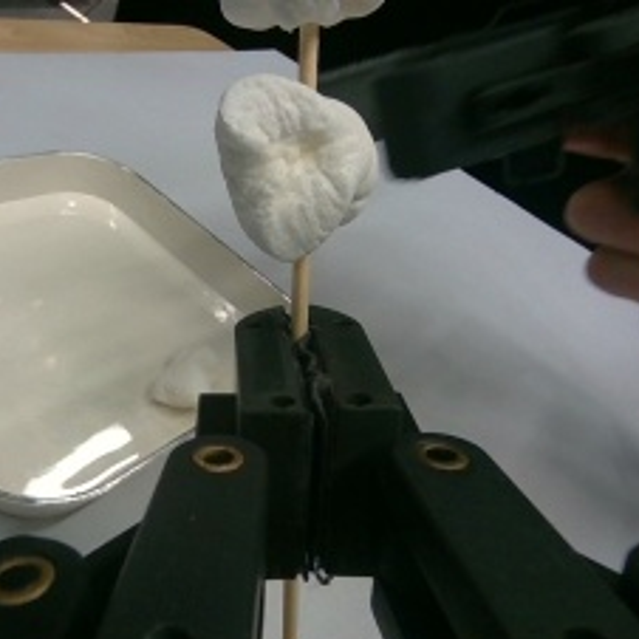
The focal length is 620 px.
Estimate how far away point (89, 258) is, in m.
0.261
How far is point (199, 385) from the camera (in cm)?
22.5
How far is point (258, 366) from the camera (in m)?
0.091
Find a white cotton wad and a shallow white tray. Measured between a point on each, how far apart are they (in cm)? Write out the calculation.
White cotton wad: pixel (295, 137), depth ≈ 10.0 cm
Shallow white tray: pixel (15, 278), depth ≈ 23.7 cm
Offset across the image ≈ 9.5 cm
Depth offset = 23.7 - 10.0 = 13.7 cm
Straight-line distance = √(offset across the image² + depth offset²) = √(9.5² + 13.7²) = 16.7 cm
